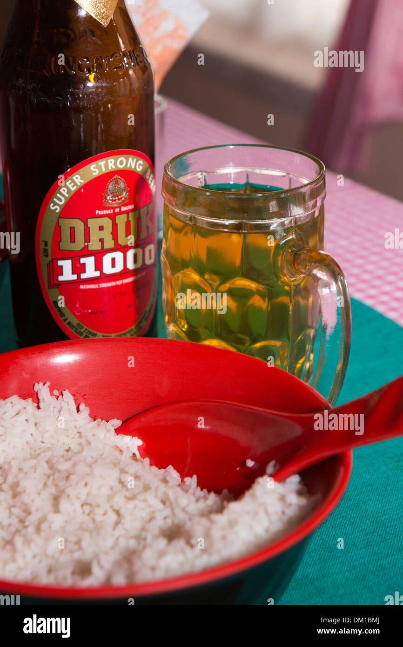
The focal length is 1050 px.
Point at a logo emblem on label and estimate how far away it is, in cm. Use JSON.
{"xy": [100, 247], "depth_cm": 49.9}
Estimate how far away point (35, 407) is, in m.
0.457
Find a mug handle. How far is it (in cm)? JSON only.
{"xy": [328, 313], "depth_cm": 47.4}
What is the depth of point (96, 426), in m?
0.461
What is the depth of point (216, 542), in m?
0.384
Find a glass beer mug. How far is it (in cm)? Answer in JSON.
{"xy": [255, 261], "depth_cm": 48.4}
